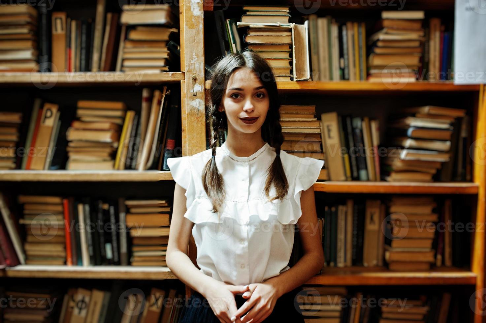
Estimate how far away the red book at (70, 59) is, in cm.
133.8
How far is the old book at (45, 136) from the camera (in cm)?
134.3
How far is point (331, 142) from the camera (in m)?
1.315
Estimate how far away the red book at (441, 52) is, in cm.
133.5
